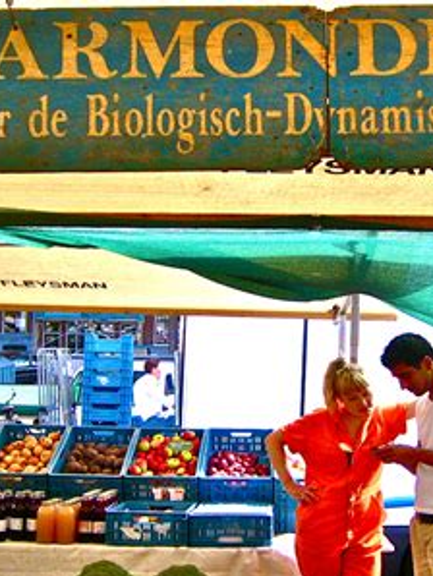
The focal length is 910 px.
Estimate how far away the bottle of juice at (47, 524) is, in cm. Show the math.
Endpoints: (48, 500), (44, 543)
Actual size ~ 27.4 cm
Size in the image = sqrt((48 - 44)**2 + (543 - 500)**2) = 43 px
Distance from the camera = focal length * actual size / size in the image = 910 * 27.4 / 43 = 579.9 cm
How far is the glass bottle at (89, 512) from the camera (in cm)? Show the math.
Endpoints: (92, 490), (89, 541)
Actual size ~ 32.8 cm
Size in the image = sqrt((92 - 89)**2 + (541 - 490)**2) = 51 px
Distance from the camera = focal length * actual size / size in the image = 910 * 32.8 / 51 = 585.3 cm
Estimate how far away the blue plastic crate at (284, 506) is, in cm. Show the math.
Endpoints: (277, 479), (278, 534)
Actual size ~ 36.6 cm
Size in the image = sqrt((278 - 277)**2 + (534 - 479)**2) = 55 px
Distance from the camera = focal length * actual size / size in the image = 910 * 36.6 / 55 = 605.6 cm
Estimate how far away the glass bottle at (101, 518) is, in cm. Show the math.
Endpoints: (110, 489), (95, 540)
Actual size ~ 34.0 cm
Size in the image = sqrt((110 - 95)**2 + (540 - 489)**2) = 53 px
Distance from the camera = focal length * actual size / size in the image = 910 * 34.0 / 53 = 583.8 cm
